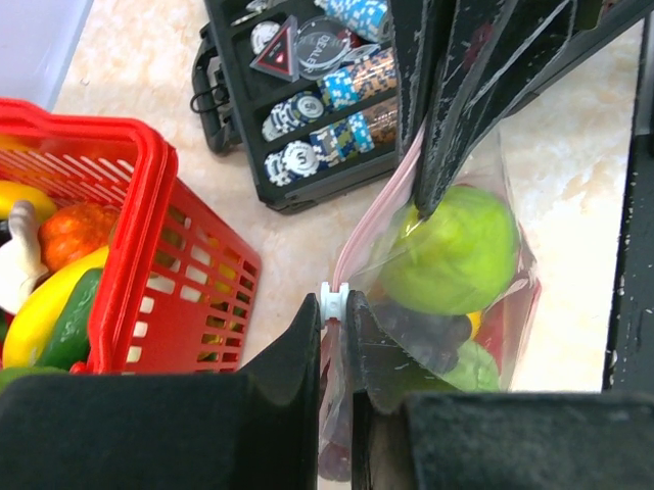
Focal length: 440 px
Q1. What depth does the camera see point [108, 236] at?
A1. About 15.2 in from the camera.

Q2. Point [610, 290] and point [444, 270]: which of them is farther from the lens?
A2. Point [610, 290] lies farther out.

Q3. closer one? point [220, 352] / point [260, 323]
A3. Point [220, 352] is the nearer one.

